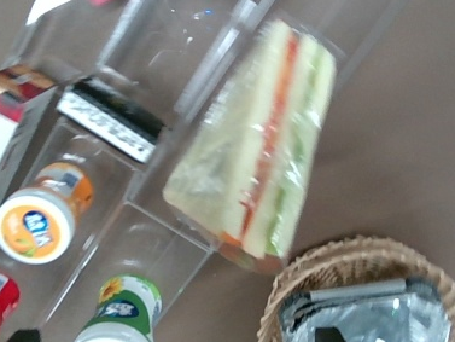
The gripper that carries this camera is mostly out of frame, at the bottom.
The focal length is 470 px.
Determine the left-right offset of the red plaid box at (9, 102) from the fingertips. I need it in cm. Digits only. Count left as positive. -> +15.1
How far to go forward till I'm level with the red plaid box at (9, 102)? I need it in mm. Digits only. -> 222
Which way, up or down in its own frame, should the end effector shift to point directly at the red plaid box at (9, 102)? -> up
